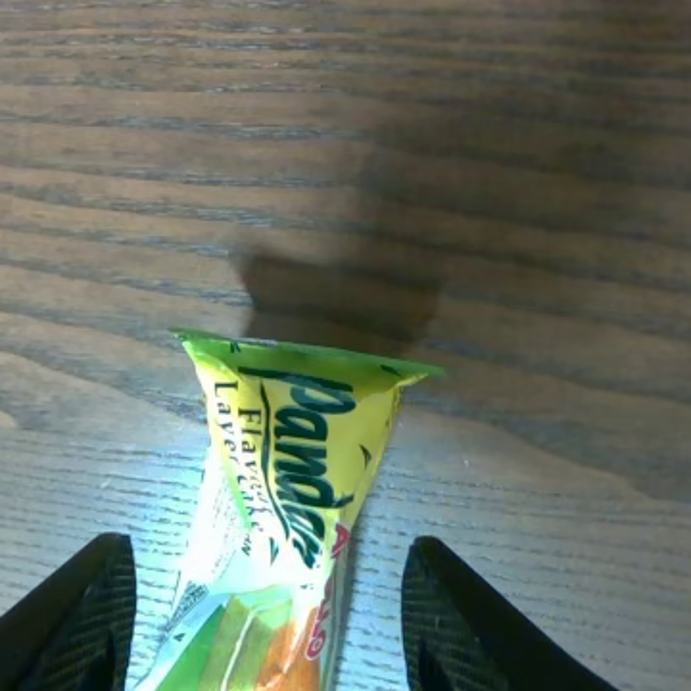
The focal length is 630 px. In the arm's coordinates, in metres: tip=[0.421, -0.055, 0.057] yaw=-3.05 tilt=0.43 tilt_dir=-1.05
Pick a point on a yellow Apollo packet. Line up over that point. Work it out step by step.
Yellow Apollo packet: pixel (304, 400)
Going straight down, the gripper lands at: (288, 505)
Offset right in the image: about 0.003 m
Offset up in the image: about 0.021 m
Image right, in the arm's axes = (cos(yaw), sin(yaw)) = (cos(-3.05), sin(-3.05)) = (-0.996, -0.091)
Image up, in the arm's axes = (-sin(yaw), cos(yaw)) = (0.091, -0.996)
Move = offset right * image right + offset up * image up = 0.003 * (-0.996, -0.091) + 0.021 * (0.091, -0.996) = (-0.001, -0.021) m
Goal = tip + move = (0.421, -0.055) + (-0.001, -0.021) = (0.420, -0.076) m
Distance to move = sqrt((-0.001)^2 + (-0.021)^2) = 0.021 m
Lined up to begin with (within 0.02 m)? 0.021 >= 0.02, so no
